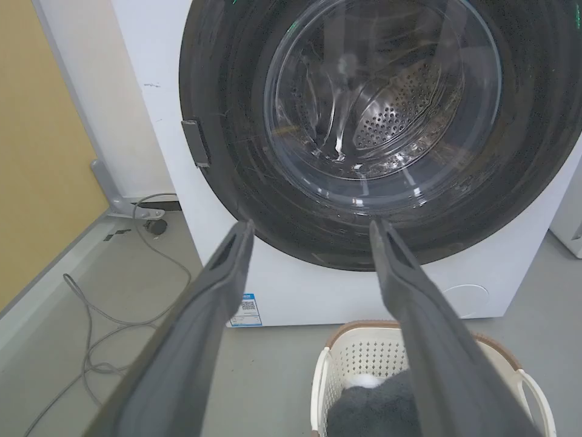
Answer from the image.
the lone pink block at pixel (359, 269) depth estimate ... not found
white washing machine pixel ... (151, 73)
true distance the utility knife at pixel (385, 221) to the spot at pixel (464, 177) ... utility knife not visible
the spot at pixel (150, 68) depth ... 0.365 m
